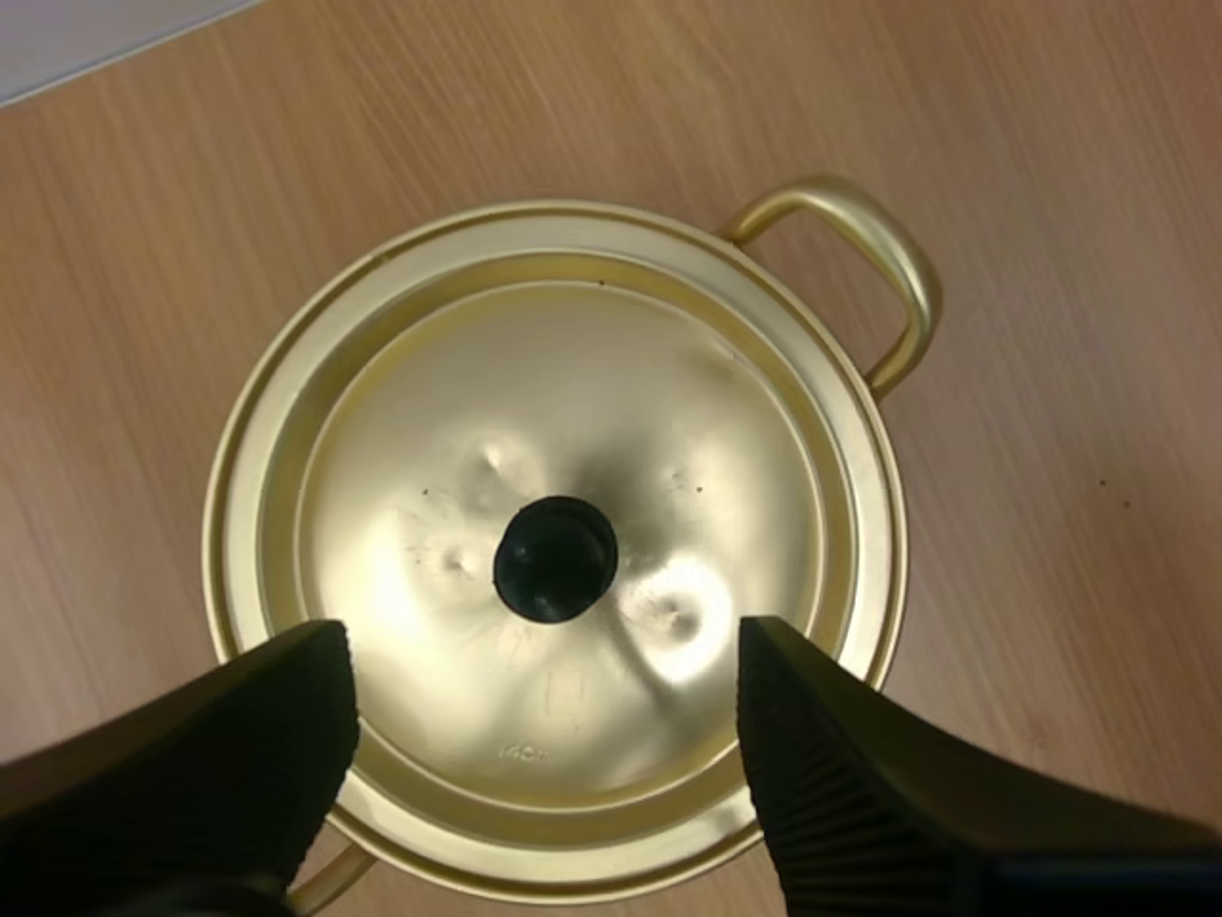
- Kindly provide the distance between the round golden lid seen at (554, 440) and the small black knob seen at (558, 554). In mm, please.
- 35 millimetres
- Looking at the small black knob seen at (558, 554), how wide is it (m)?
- About 0.027 metres.
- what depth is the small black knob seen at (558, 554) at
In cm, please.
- It's 15.2 centimetres away.
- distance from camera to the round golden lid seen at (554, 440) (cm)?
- Looks like 17.8 centimetres.
